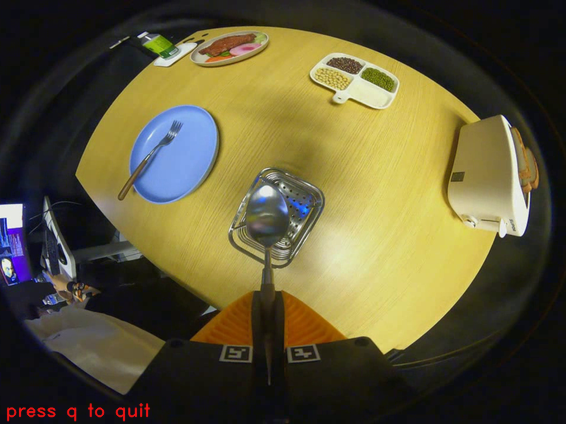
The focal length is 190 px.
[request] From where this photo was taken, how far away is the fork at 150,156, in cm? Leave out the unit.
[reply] 28.8
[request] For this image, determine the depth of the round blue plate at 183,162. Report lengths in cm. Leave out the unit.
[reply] 29.3
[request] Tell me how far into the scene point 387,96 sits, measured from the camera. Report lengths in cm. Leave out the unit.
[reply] 24.4
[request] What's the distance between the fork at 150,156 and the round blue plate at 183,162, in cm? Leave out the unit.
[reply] 7.8
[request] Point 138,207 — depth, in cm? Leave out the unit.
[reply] 31.8
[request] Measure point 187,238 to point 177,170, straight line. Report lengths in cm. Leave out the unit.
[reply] 13.8
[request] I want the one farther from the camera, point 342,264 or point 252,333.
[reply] point 342,264
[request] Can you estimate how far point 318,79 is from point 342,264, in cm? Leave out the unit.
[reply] 35.6
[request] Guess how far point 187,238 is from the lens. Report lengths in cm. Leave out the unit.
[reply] 30.0
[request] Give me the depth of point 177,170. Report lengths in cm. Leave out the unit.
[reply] 29.5
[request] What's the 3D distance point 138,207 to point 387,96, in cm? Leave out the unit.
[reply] 53.8
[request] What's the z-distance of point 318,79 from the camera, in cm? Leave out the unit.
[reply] 25.9
